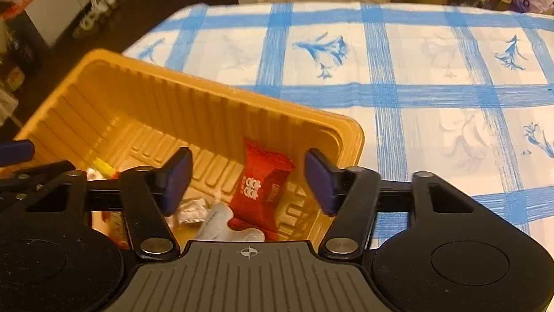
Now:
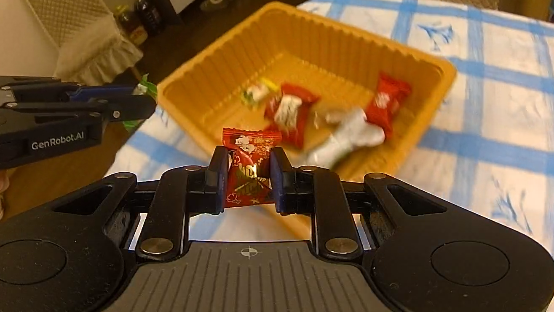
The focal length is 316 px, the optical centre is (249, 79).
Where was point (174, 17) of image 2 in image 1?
[47, 51]
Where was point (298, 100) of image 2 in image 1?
hidden
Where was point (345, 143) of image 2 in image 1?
hidden
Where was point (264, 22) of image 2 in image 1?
[85, 80]
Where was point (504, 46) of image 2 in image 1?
[420, 52]
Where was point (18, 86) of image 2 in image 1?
moved
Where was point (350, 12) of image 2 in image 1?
[204, 39]
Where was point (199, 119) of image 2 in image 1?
hidden
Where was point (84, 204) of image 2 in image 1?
on the gripper
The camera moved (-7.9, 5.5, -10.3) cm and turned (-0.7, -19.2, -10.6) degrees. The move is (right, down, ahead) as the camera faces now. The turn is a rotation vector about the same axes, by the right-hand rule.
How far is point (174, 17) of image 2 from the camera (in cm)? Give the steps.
Match in image 1: (47, 51)
Lens distortion: too large to triangulate
Depth by eye ~ 215.8 cm
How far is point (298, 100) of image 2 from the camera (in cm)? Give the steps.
Match in image 1: hidden, so can't triangulate
Depth by eye ~ 32.7 cm
